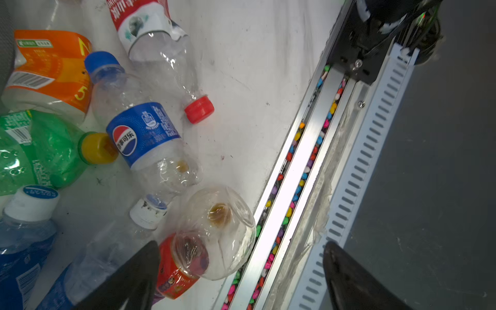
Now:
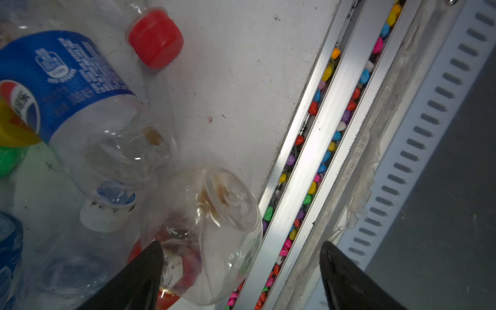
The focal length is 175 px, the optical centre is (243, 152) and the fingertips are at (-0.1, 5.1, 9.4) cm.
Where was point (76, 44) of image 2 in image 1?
[159, 109]
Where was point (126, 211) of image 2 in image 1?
[162, 215]
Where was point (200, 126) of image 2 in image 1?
[215, 161]
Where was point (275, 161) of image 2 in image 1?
[264, 190]
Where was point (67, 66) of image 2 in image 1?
[155, 121]
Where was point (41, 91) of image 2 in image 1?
[141, 132]
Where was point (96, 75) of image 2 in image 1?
[167, 126]
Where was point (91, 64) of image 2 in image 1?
[165, 120]
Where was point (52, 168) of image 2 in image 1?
[101, 183]
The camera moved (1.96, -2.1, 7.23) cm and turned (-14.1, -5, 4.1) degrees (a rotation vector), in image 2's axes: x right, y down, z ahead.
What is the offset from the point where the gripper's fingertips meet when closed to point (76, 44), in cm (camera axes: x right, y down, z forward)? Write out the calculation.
Same point in image 1: (159, 109)
Lens distortion: small
With the camera's turn undone = (159, 109) rotated by (14.1, 5, -4.1) degrees = (166, 68)
Shift in x = 166 − 76 = 90 px
Pixels from centre = 166 − 243 = -77 px
Depth = (focal length × move right − pixels from centre × move ahead) / shift = (175 × 1.96 − (-77) × 7.23) / 90 = (343 − (-556.71)) / 90 = 899.71 / 90 = 10.0 cm
Right of the camera ≈ -9.6 cm
Down from the camera ≈ -5.8 cm
From the fingertips = (right, down, depth) − fingertips = (-9.6, -5.8, 10.0) − (-0.1, 5.1, 9.4) = (-9.5, -10.9, 0.6) cm
Would the fingertips close on that exact spot? no
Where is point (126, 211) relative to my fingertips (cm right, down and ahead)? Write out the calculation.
Same point in image 1: (162, 215)
Lens distortion: small
With the camera's turn undone = (162, 215) rotated by (14.1, 5, -4.1) degrees = (187, 173)
Shift in x = 187 − 126 = 61 px
Pixels from centre = 187 − 243 = -56 px
Depth = (focal length × move right − pixels from centre × move ahead) / shift = (175 × 1.96 − (-56) × 7.23) / 61 = (343 − (-404.88)) / 61 = 747.88 / 61 = 12.3 cm
Right of the camera ≈ -8.2 cm
Down from the camera ≈ 3.9 cm
From the fingertips = (right, down, depth) − fingertips = (-8.2, 3.9, 12.3) − (-0.1, 5.1, 9.4) = (-8.1, -1.2, 2.9) cm
Would the fingertips close on that exact spot? no
